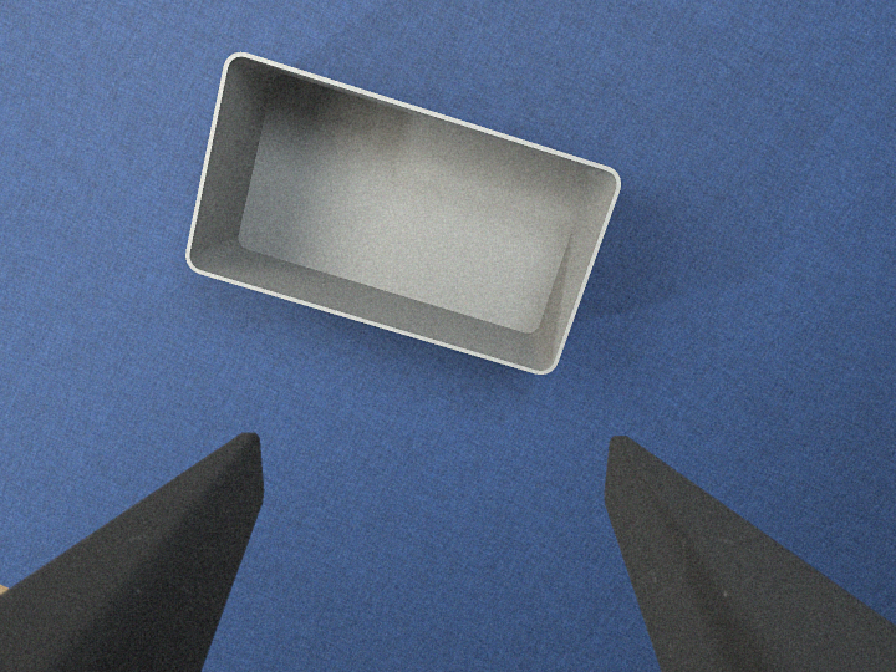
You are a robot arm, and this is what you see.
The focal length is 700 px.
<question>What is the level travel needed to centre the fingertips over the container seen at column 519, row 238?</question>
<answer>About 3.9 centimetres.</answer>
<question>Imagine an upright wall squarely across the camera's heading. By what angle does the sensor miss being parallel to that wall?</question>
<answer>About 75°.</answer>
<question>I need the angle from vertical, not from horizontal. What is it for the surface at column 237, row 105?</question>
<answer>About 0°.</answer>
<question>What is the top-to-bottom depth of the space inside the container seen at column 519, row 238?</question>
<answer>About 8.3 centimetres.</answer>
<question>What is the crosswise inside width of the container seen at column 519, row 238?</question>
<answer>About 11.2 centimetres.</answer>
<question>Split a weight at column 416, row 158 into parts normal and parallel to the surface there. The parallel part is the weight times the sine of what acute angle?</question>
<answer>About 0°.</answer>
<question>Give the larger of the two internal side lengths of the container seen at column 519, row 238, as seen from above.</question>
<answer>About 20.6 centimetres.</answer>
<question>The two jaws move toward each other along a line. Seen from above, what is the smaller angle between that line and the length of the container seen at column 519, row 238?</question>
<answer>About 16°.</answer>
